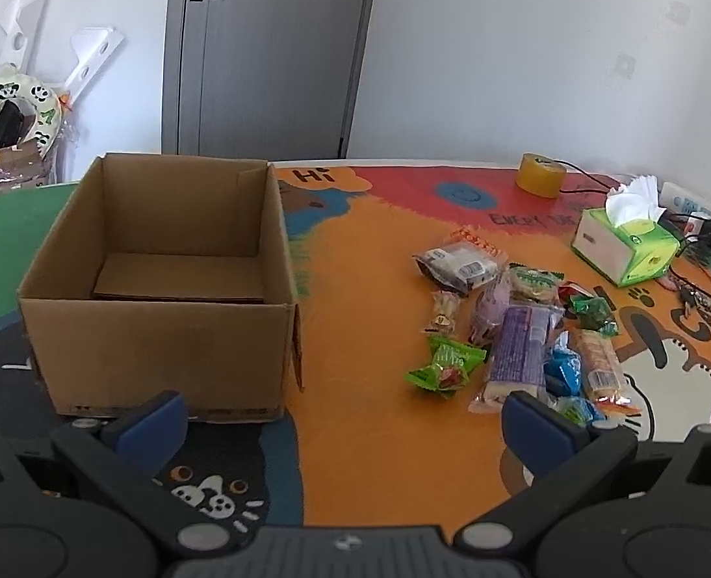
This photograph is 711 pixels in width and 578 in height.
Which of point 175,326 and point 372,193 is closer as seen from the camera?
point 175,326

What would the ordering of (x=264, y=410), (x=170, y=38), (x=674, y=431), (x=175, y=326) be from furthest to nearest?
(x=170, y=38), (x=674, y=431), (x=264, y=410), (x=175, y=326)

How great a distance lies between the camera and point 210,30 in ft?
5.54

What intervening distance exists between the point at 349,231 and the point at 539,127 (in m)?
0.93

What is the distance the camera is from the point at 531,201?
0.72 meters

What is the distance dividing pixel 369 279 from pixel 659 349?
0.33m

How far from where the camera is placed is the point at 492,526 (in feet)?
0.21

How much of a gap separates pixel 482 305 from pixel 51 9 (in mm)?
1872

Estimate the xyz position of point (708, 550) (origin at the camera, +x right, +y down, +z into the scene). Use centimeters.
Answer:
(5.0, 3.7, 4.7)

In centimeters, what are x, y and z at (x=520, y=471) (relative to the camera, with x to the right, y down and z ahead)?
(11.4, 12.6, 30.3)

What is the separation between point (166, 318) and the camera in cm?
23.2

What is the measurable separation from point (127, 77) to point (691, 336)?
77.14 inches

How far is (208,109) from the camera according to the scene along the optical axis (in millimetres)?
1889

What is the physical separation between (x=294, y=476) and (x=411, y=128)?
1.68 metres

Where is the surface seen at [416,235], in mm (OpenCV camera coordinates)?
(71, -63, 560)

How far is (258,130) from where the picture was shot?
2.05m

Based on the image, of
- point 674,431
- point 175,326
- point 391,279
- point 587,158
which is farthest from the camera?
point 587,158

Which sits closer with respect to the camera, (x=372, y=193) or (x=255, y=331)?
(x=255, y=331)

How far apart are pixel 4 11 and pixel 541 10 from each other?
181.9 centimetres

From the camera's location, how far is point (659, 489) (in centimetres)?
6.4

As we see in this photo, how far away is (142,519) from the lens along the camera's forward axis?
0.06 metres

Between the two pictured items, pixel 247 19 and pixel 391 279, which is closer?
pixel 391 279

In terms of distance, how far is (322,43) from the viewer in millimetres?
1930
